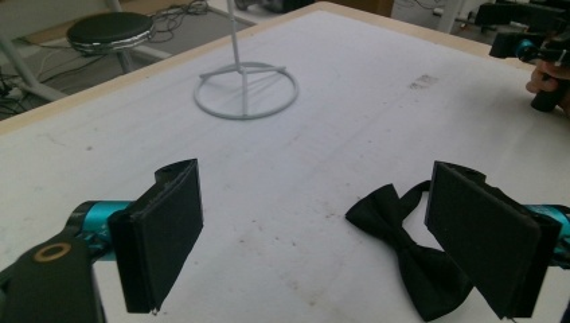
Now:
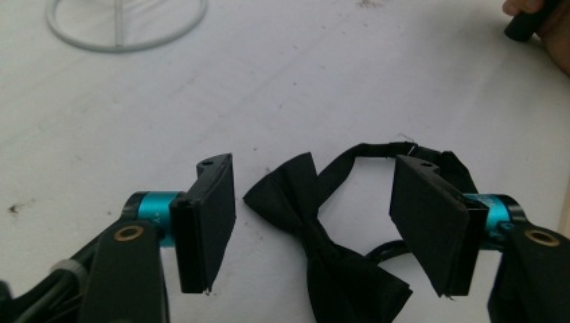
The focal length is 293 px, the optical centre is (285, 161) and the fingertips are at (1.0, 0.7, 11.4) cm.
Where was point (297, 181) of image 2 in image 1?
[384, 202]
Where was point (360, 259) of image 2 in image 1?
[439, 252]
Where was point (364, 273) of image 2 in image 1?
[444, 263]
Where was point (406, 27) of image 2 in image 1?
[449, 102]
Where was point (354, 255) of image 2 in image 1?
[433, 250]
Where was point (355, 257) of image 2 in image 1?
[435, 251]
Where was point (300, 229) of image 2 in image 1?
[391, 234]
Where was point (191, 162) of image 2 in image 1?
[304, 191]
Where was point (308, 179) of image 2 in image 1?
[393, 201]
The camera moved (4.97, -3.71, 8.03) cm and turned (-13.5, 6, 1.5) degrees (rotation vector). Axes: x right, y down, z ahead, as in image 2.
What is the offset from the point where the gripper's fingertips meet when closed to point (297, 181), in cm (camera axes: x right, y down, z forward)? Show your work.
Same point in image 1: (384, 202)
Lens distortion: small
Without the rotation = (384, 202) rotated by (13.5, -6, -1.5) degrees = (351, 130)
Disparity in x = 351 − 297 = 54 px
Pixels from centre = 351 − 285 = 66 px
Depth = (focal length × move right − pixels from centre × move ahead) / disparity = (293 × 4.97 − 66 × 8.03) / 54 = (1456.21 − 529.98) / 54 = 926.23 / 54 = 17.2 cm
Right of the camera = (x − centre x) × depth / focal length = (297 − 285) × 17.2 / 293 = 0.7 cm
Down from the camera = (y − centre y) × depth / focal length = (181 − 161) × 17.2 / 293 = 1.2 cm
Offset = (right, down, depth) − fingertips = (0.7, 1.2, 17.2) − (1.0, 0.7, 11.4) = (-0.3, 0.5, 5.8) cm
Would closing now pinch that exact spot? no
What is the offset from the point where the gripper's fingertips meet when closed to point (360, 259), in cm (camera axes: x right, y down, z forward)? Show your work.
Same point in image 1: (439, 252)
Lens distortion: small
Without the rotation = (439, 252) rotated by (13.5, -6, -1.5) degrees = (398, 174)
Disparity in y = 174 − 259 = -85 px
Pixels from centre = 174 − 161 = 13 px
Depth = (focal length × move down − pixels from centre × move ahead) / disparity = (293 × (-3.71) − 13 × 8.03) / (-85) = (-1087.03 − 104.39) / (-85) = -1191.42 / (-85) = 14.0 cm
Right of the camera = (x − centre x) × depth / focal length = (360 − 285) × 14.0 / 293 = 3.6 cm
Down from the camera = (y − centre y) × depth / focal length = (259 − 161) × 14.0 / 293 = 4.7 cm
Offset = (right, down, depth) − fingertips = (3.6, 4.7, 14.0) − (1.0, 0.7, 11.4) = (2.6, 4.0, 2.6) cm
Would closing now pinch that exact spot? no
